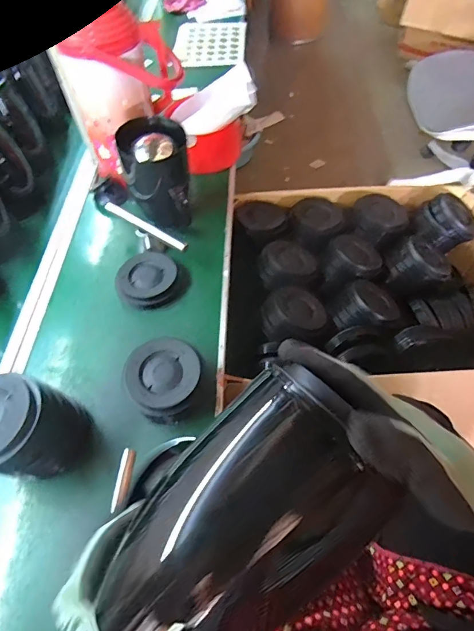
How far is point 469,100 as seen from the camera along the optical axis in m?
1.617

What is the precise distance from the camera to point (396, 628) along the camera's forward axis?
363mm

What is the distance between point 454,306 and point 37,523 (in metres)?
0.810

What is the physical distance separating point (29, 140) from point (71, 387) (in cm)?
63.8

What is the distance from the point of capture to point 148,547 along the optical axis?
0.289 m

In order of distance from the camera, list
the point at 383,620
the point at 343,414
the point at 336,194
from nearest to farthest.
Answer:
1. the point at 343,414
2. the point at 383,620
3. the point at 336,194

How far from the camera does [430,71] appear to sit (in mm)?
1685

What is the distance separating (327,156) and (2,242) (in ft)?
6.142

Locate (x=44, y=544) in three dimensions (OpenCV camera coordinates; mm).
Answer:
(-257, 307, 548)

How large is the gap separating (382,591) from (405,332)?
47.6 cm

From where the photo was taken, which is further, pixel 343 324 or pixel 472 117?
pixel 472 117

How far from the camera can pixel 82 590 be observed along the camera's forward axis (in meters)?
0.272

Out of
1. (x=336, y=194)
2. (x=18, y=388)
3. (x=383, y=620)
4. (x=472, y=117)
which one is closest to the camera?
(x=383, y=620)

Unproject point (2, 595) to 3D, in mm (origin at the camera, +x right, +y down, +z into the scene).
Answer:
(-288, 343, 502)

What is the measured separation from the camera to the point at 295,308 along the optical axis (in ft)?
2.590

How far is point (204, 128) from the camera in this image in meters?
0.892

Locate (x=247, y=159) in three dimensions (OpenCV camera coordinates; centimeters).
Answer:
(5.9, -86.5, 227.0)

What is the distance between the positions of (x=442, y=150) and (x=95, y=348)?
2068mm

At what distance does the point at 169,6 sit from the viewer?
158.8cm

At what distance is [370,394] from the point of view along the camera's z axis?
0.277m

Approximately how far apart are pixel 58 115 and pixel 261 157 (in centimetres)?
139.8

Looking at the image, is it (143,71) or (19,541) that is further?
(143,71)
